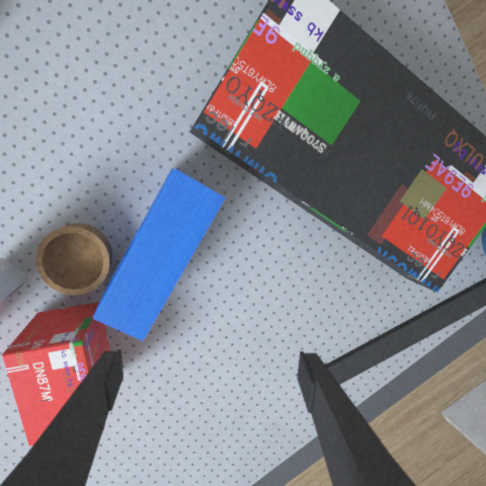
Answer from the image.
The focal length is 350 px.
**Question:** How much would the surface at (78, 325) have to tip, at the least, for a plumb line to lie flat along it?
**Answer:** 0 deg.

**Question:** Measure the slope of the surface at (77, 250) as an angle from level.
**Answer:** 0 deg.

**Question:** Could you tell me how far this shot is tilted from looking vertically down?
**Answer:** 18 deg.

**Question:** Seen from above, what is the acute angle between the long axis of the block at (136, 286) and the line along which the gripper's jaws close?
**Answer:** 60 deg.

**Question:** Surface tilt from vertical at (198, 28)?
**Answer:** 90 deg.

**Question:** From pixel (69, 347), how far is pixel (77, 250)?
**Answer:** 3 inches.

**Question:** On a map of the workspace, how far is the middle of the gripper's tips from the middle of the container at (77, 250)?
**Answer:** 3 inches.

